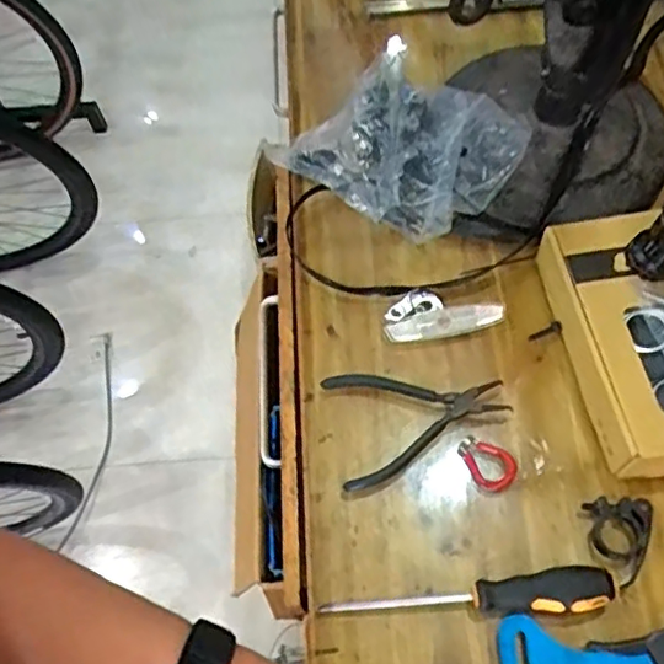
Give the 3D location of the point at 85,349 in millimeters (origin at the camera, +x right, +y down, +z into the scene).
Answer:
(-538, 39, 1546)

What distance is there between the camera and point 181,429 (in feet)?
4.836

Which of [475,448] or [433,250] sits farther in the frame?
[433,250]

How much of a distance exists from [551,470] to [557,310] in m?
0.152

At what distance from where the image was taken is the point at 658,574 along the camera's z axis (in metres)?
0.573

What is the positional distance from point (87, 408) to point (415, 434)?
3.471 ft

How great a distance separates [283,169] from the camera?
2.572ft

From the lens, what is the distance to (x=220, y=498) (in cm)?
142.2

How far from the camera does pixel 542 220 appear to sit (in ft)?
2.266

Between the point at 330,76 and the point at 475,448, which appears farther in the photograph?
the point at 330,76

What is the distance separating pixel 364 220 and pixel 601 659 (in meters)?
0.446

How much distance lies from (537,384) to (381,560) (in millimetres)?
213

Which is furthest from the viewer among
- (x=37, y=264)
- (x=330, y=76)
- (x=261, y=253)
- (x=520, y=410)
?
(x=37, y=264)

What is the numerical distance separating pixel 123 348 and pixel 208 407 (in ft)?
0.822

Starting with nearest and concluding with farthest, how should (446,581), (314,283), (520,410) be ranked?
(446,581) → (520,410) → (314,283)

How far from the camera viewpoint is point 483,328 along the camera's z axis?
0.672 meters

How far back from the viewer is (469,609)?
22.03 inches

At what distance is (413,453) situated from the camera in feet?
2.009

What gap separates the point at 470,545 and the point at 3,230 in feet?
4.168

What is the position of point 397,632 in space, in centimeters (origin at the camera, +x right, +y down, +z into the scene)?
(5.1, 23.5, 55.3)

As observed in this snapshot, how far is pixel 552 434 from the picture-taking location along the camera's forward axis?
620 millimetres

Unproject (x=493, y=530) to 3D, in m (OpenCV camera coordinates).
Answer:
(0.134, 0.165, 0.587)

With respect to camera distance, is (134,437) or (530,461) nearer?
(530,461)
